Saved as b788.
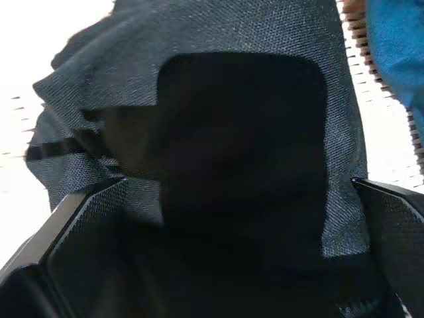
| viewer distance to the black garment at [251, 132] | 10.0 cm |
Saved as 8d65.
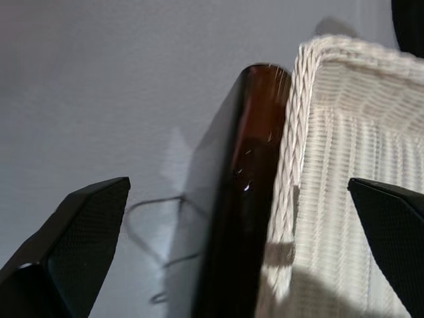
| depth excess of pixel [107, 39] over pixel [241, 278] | 45.7 cm |
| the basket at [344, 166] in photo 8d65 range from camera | 22.7 cm |
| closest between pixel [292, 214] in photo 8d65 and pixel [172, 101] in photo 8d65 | Pixel [292, 214] in photo 8d65 |
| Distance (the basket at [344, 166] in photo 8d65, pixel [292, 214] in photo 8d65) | 10.1 cm |
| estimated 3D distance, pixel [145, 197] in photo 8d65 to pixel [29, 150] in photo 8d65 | 27.8 cm |
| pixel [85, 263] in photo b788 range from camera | 7.6 cm |
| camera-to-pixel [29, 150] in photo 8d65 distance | 55.6 cm |
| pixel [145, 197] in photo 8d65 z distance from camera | 54.2 cm |
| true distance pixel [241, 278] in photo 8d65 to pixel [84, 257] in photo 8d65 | 13.1 cm |
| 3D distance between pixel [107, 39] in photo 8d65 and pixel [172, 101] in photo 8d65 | 23.8 cm |
